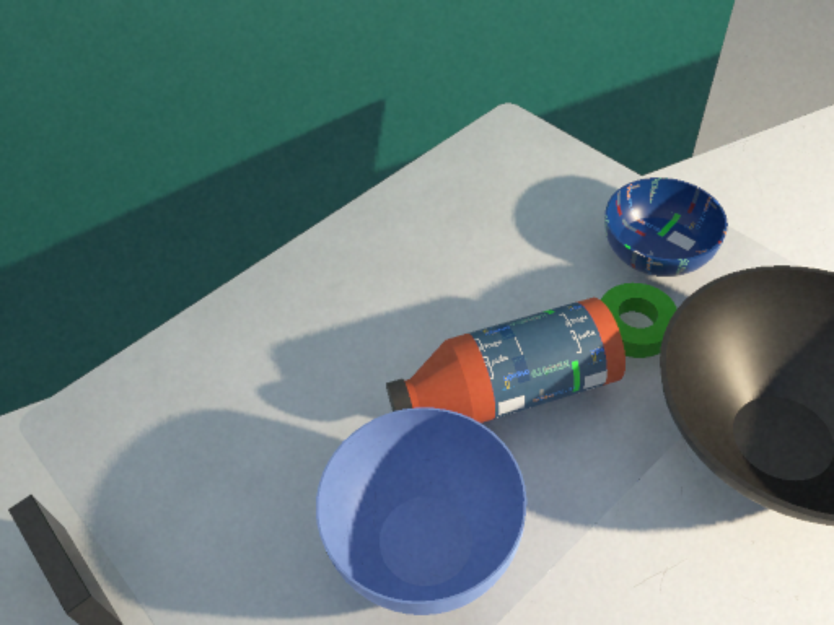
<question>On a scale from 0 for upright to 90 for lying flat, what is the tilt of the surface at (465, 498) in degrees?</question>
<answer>about 51°</answer>
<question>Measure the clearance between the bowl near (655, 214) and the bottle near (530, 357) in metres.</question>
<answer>about 0.070 m</answer>
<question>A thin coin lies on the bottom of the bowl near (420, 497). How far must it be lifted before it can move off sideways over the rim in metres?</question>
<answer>about 0.067 m</answer>
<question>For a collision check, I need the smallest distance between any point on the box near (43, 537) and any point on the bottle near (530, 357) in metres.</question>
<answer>about 0.229 m</answer>
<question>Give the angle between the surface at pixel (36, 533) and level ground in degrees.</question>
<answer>about 0°</answer>
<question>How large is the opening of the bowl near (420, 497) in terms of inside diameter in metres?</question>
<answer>about 0.131 m</answer>
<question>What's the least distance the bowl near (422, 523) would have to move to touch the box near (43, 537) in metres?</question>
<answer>about 0.145 m</answer>
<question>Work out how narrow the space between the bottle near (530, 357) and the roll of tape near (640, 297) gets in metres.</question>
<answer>about 0.012 m</answer>
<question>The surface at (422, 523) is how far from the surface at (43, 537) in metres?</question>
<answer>about 0.252 m</answer>
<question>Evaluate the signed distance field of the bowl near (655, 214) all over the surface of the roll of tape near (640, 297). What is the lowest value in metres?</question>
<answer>about 0.012 m</answer>
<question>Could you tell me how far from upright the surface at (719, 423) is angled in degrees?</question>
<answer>about 51°</answer>
